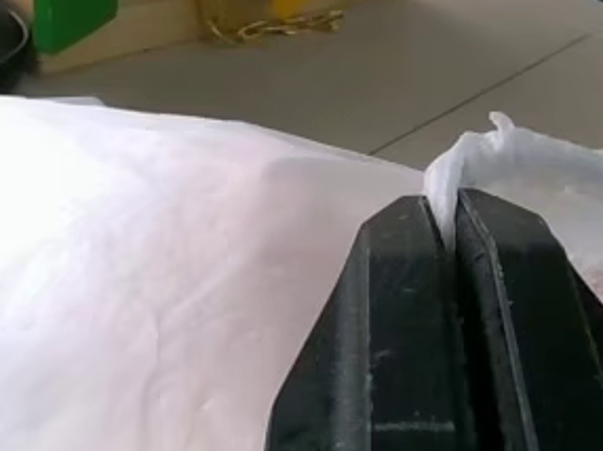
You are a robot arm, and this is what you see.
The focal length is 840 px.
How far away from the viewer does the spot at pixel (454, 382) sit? 0.063 m
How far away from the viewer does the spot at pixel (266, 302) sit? 0.109 m
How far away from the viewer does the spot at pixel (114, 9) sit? 0.370 m
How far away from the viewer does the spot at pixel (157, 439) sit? 0.102 m
